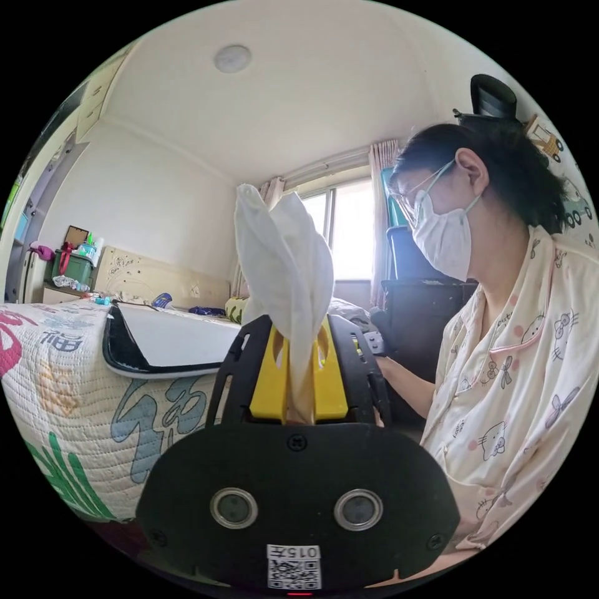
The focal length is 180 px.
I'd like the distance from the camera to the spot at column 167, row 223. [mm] 2811 mm
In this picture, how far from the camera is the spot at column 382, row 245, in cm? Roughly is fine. 230 cm
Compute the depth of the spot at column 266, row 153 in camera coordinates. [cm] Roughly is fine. 308 cm
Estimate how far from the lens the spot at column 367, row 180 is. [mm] 2975 mm
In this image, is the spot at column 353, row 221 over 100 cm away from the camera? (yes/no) Yes
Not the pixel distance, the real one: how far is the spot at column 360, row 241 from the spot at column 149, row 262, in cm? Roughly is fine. 409 cm
